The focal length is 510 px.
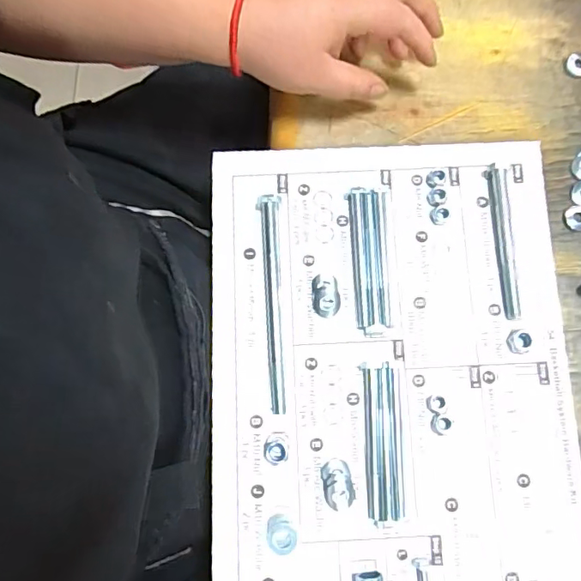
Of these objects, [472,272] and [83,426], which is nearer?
[83,426]

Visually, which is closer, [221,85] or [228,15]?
[228,15]

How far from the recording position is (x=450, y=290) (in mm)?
357

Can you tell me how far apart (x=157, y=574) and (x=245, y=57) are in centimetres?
36.5

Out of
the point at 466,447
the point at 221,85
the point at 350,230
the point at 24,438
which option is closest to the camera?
the point at 24,438

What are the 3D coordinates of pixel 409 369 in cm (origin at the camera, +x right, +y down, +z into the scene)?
(8.2, 5.4, 34.6)

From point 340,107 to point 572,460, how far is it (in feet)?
0.990

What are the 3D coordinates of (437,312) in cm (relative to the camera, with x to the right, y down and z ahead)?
(10.3, 1.6, 35.5)

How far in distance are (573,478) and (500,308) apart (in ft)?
0.396

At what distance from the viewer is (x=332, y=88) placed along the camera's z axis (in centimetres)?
36.4

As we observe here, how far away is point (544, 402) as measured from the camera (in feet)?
1.101

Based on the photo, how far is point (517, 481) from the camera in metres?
0.326

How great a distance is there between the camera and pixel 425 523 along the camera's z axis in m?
0.324

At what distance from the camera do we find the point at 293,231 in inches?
14.64

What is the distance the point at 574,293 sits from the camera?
35.4cm

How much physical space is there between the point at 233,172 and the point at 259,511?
0.236 metres

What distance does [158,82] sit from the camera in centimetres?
48.5

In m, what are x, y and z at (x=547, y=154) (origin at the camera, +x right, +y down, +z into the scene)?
(0.195, -0.104, 0.381)

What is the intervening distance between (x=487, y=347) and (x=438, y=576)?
150mm

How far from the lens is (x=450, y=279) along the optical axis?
1.179 feet

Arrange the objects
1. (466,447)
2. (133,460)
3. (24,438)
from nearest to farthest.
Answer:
1. (24,438)
2. (133,460)
3. (466,447)

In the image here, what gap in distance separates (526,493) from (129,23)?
39.4 centimetres
